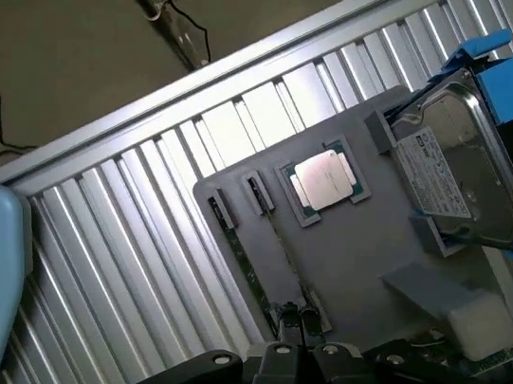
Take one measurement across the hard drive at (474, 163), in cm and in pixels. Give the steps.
Physical size ~ 9.9 cm
Edges: (441, 82), (509, 249)
Apparent size = sqrt((509 - 441)**2 + (249 - 82)**2) = 180 px
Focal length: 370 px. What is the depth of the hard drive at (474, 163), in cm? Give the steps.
Distance = focal length * physical size / apparent size = 370 * 9.9 / 180 = 20.4 cm
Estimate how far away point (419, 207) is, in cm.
30.5
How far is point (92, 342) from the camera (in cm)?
33.9
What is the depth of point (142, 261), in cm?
33.7
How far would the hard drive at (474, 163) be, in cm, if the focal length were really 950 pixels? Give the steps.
Distance = focal length * physical size / apparent size = 950 * 9.9 / 180 = 52.2 cm
